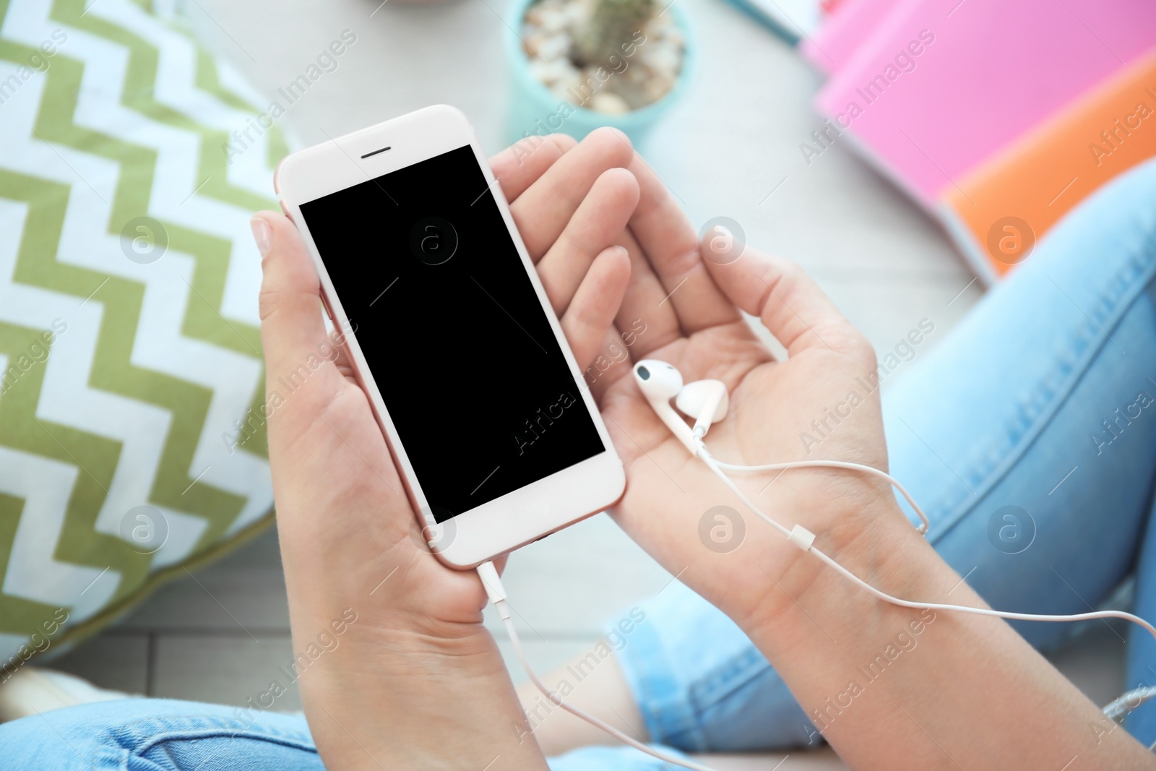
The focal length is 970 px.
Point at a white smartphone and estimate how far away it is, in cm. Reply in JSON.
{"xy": [450, 334], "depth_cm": 30.2}
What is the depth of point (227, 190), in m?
0.351
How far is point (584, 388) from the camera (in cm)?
30.5
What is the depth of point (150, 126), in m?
0.355
